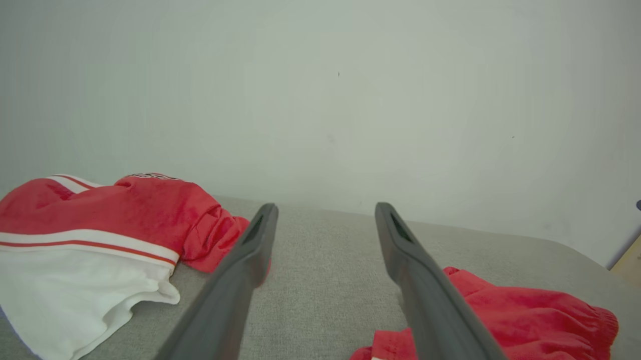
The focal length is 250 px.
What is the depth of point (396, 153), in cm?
67.7
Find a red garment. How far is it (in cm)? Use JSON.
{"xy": [150, 219], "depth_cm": 22.3}
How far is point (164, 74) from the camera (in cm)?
53.4
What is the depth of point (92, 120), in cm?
55.3
